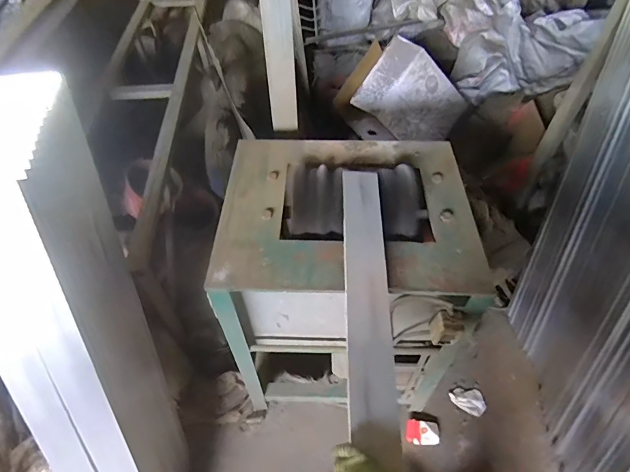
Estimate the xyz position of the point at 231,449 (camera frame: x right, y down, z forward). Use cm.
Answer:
(-26.9, 68.8, 127.0)

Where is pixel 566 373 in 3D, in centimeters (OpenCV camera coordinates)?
(84.5, 46.2, 132.7)

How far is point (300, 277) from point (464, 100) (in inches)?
54.07

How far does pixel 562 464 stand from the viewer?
1.22m

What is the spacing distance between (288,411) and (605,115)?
1.30m

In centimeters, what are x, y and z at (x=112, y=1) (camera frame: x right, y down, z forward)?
(-119.4, -138.3, 233.1)

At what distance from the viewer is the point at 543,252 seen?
1.36 metres

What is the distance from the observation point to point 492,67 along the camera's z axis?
1.85 m

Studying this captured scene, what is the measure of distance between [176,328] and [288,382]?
442 millimetres

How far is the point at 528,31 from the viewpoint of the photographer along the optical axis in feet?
6.68

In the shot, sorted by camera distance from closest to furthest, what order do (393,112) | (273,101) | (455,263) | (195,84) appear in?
(455,263) → (273,101) → (393,112) → (195,84)

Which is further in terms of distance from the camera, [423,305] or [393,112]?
[393,112]

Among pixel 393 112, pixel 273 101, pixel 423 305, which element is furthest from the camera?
pixel 393 112

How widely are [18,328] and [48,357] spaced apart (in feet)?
0.24

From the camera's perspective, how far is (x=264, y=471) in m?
1.26

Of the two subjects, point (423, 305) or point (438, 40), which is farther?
point (438, 40)

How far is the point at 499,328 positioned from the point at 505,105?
43.22 inches

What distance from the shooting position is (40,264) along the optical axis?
63.3cm

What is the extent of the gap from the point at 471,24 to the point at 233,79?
1253 millimetres

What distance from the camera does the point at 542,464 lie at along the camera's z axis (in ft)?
4.11

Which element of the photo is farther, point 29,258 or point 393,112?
point 393,112

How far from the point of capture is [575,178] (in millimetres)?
1183

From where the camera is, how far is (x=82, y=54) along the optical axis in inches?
90.72
